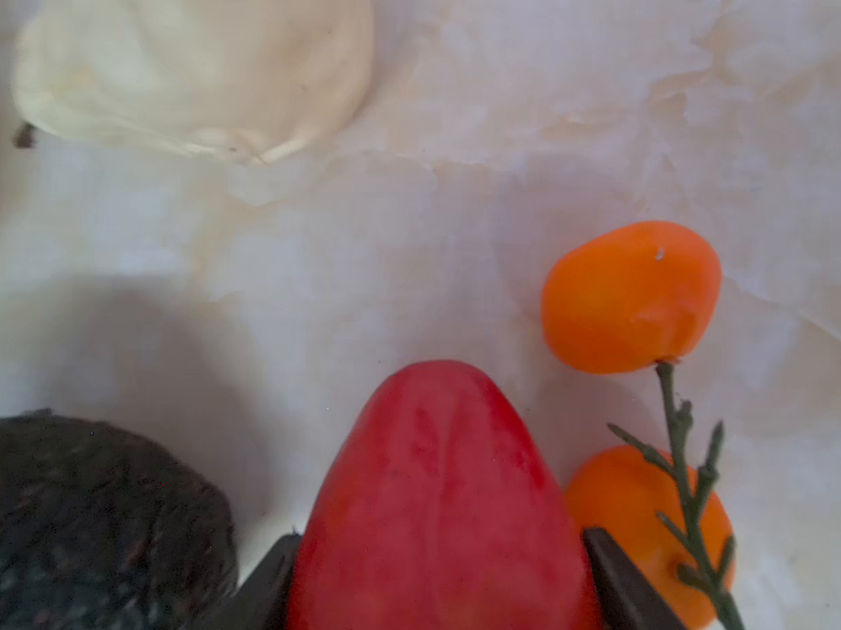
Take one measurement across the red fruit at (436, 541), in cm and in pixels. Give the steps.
Physical size: about 4.8 cm
Edges: (302, 541), (579, 541)
Size in pixels = 579 - 302 = 277 px
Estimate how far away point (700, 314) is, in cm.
10.2
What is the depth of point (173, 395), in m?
0.135
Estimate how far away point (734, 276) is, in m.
0.141
